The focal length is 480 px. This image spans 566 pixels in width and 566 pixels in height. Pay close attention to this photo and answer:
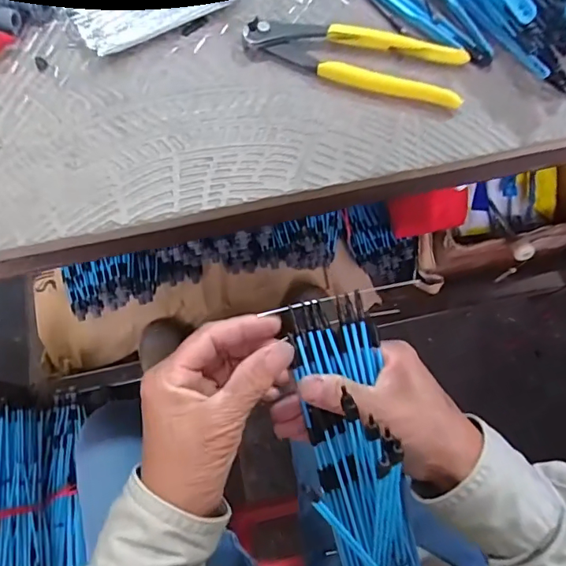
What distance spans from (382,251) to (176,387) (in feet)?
2.241

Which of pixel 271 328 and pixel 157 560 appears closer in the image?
pixel 157 560

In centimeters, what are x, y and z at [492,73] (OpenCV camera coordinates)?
(15.9, -15.9, 36.4)

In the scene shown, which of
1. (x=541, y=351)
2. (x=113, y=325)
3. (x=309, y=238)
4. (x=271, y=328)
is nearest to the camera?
(x=271, y=328)

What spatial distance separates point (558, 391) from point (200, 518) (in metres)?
0.994

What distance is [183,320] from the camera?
35.19 inches

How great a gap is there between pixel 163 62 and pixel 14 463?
59.3cm

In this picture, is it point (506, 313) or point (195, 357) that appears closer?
point (195, 357)

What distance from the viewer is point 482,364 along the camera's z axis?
1047mm

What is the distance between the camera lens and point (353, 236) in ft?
2.956

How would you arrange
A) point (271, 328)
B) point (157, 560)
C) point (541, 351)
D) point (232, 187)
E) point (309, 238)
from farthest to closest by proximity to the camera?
1. point (541, 351)
2. point (309, 238)
3. point (232, 187)
4. point (271, 328)
5. point (157, 560)

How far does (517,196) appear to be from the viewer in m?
0.931

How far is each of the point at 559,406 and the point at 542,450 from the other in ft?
0.331

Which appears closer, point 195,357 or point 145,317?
point 195,357

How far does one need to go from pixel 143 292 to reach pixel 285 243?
0.242 m

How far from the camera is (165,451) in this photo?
0.253 meters

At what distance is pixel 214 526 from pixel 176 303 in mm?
654

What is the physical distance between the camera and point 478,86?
1.183ft

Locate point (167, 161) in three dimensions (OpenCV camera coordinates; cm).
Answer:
(-8.1, -8.5, 33.4)

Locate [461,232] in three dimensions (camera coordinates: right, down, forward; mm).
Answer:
(351, -98, 938)

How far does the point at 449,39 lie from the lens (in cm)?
35.8

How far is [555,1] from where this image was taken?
32.1 cm

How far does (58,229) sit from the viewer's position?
1.032 feet
